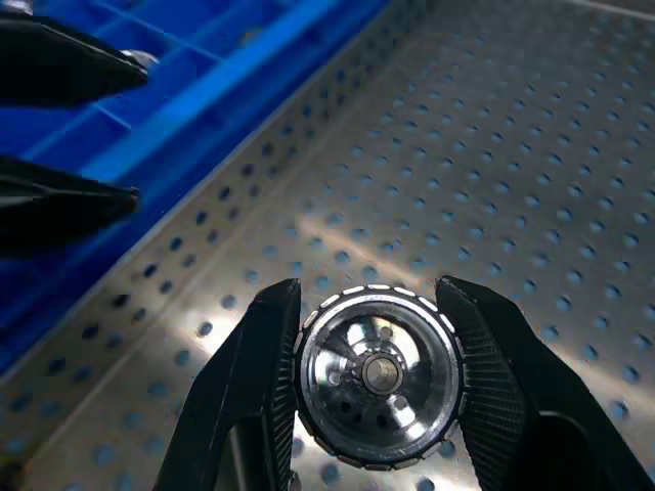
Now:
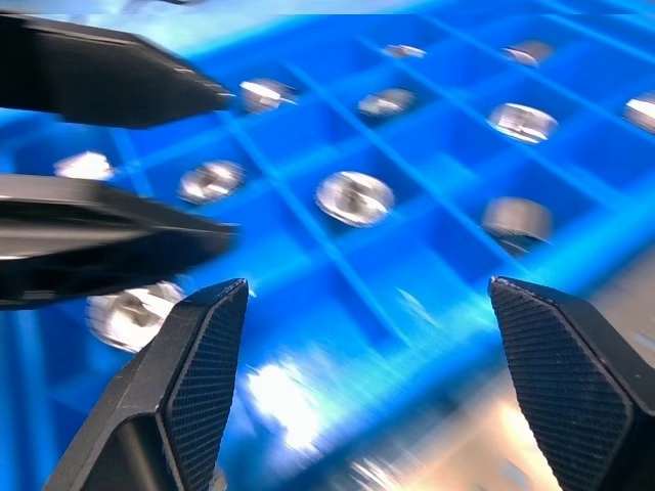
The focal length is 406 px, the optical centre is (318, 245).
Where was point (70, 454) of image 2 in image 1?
on the gripper
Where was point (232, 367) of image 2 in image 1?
on the gripper
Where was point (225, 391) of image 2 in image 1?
on the gripper
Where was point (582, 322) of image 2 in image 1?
on the gripper
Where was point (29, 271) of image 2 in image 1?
on the gripper
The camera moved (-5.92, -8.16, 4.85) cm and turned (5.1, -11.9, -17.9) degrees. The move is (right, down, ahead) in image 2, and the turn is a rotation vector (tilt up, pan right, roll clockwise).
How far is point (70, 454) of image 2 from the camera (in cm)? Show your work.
Match in image 1: it moves with the camera, so can't triangulate
Depth ≈ 5.7 cm
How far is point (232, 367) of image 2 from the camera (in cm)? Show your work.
Match in image 1: it moves with the camera, so can't triangulate
Depth ≈ 9.0 cm
